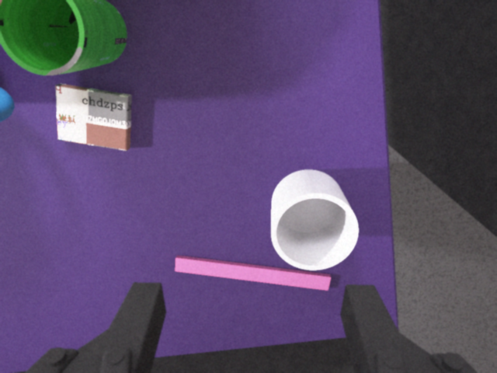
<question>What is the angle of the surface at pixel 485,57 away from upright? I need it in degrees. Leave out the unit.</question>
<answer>0</answer>
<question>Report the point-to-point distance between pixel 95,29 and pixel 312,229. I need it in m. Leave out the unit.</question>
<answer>0.197</answer>
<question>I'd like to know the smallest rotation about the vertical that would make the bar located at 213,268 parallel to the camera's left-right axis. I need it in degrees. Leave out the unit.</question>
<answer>6</answer>
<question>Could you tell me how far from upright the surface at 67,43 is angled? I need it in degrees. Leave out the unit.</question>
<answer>4</answer>
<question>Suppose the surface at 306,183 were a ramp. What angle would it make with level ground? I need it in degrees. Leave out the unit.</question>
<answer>89</answer>
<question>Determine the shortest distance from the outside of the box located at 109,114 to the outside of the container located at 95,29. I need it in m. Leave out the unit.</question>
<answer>0.017</answer>
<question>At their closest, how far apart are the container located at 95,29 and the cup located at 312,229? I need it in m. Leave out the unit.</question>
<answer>0.139</answer>
